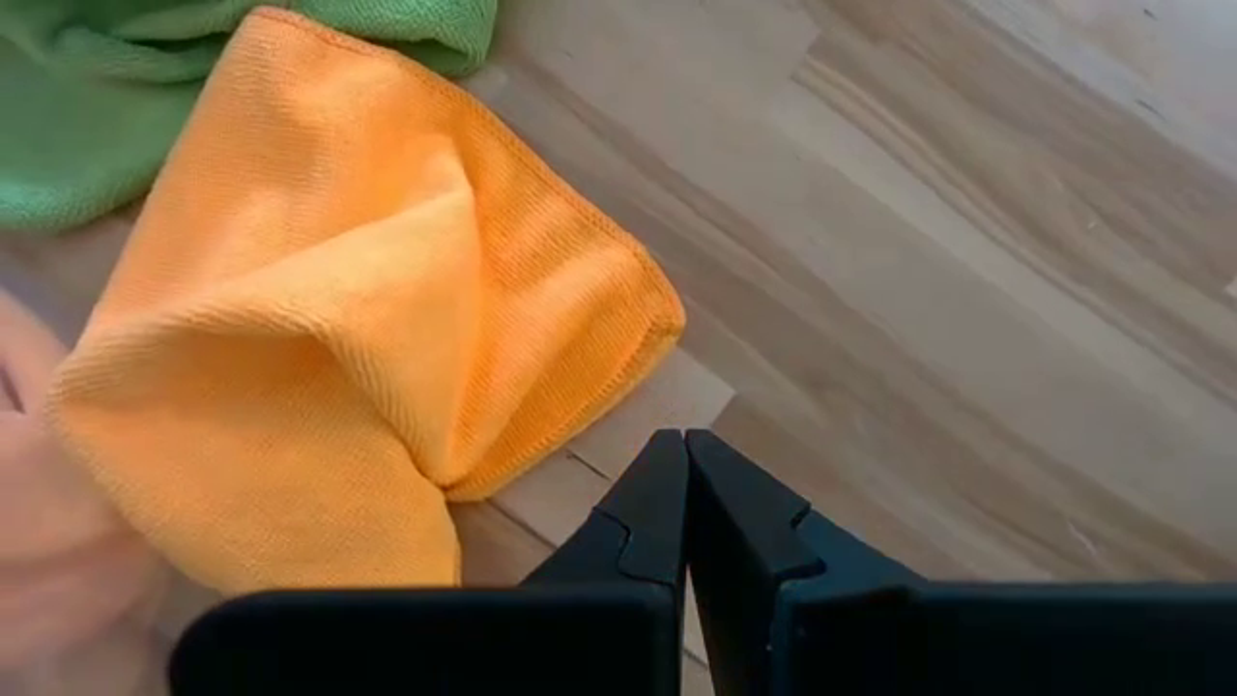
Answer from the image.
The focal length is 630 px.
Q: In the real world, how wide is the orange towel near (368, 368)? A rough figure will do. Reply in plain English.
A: The orange towel near (368, 368): about 17cm.
